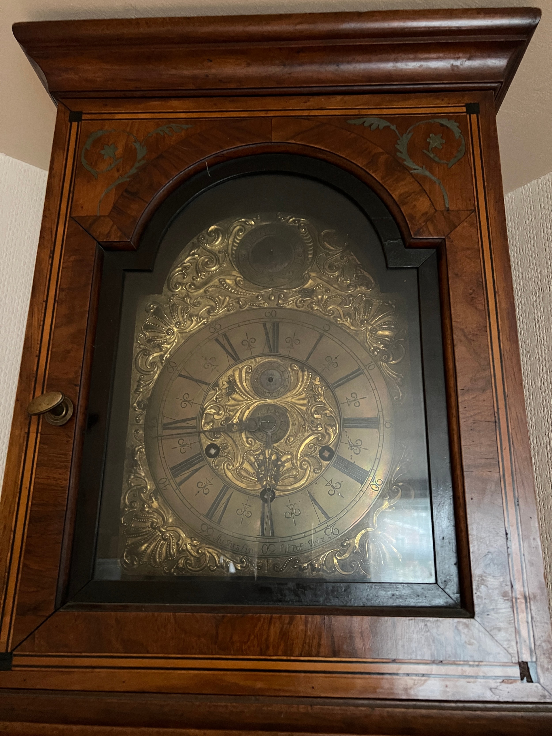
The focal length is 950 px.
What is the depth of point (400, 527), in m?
0.970
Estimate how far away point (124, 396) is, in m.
1.021
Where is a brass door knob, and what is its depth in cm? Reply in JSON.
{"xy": [52, 407], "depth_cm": 94.9}
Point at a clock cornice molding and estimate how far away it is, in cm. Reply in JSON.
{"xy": [282, 51], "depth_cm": 108.2}
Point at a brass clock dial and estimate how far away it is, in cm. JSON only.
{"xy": [268, 402], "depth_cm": 101.7}
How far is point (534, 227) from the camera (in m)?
1.282
